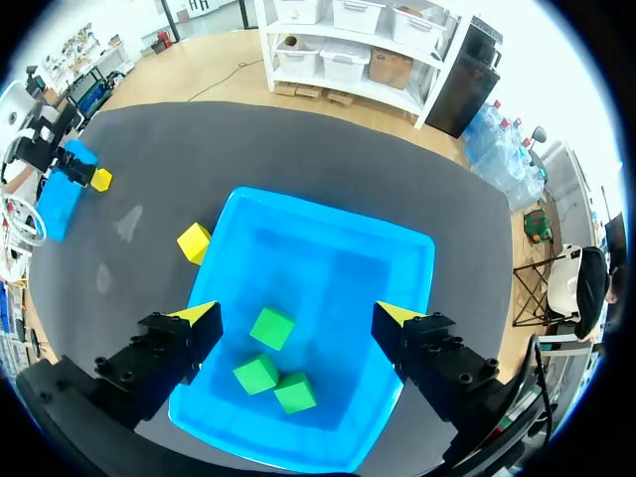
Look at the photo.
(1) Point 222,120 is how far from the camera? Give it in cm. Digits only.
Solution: 28.4
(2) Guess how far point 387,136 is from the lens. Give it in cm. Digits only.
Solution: 26.5
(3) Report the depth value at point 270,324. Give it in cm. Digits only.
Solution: 16.1
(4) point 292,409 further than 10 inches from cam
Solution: no
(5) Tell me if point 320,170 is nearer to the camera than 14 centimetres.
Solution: no
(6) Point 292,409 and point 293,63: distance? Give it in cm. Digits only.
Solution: 154.1
